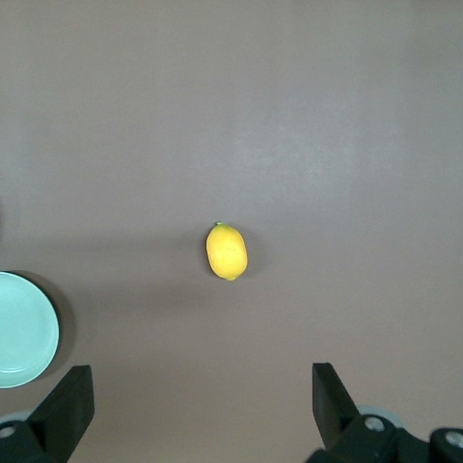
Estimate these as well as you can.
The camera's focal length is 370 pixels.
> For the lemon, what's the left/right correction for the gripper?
0.013 meters to the right
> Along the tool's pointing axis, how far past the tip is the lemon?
0.401 meters
